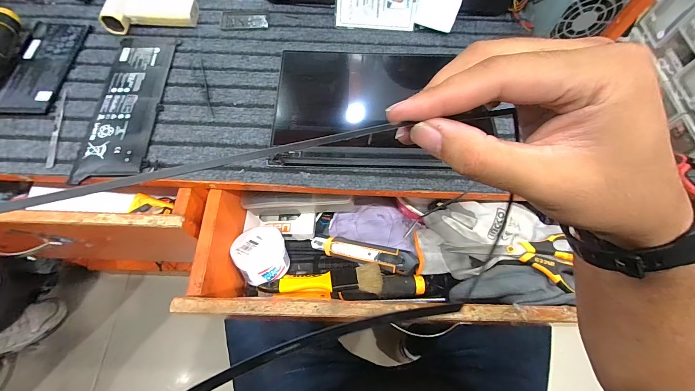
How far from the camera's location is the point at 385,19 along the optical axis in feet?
1.735

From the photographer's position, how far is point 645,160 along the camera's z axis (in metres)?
0.128

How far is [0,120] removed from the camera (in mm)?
443

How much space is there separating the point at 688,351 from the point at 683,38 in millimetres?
1021

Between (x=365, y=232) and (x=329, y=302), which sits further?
(x=365, y=232)

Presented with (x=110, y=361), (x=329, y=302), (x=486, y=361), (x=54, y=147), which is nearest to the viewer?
(x=329, y=302)

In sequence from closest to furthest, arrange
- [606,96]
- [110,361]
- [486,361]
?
[606,96]
[486,361]
[110,361]

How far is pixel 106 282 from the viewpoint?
110.5 cm

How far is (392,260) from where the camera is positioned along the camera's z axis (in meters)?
0.482

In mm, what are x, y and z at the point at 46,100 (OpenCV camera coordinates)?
(-444, -140, 456)

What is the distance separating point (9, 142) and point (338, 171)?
45.7 cm

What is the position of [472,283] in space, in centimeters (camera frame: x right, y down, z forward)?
(17.2, 12.1, 42.5)

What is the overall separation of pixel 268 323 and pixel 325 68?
43.4 centimetres

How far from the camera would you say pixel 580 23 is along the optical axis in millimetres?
471

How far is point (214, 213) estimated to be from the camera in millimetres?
421

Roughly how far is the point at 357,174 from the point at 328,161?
0.044 m

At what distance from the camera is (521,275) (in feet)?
1.367

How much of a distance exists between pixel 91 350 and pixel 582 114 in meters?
1.392

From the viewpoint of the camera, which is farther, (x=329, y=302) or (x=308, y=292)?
(x=308, y=292)

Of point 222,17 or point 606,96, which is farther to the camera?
point 222,17

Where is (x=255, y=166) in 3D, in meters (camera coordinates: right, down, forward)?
(-0.125, -0.039, 0.421)

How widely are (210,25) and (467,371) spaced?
706mm

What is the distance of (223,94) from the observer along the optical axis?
1.548 feet
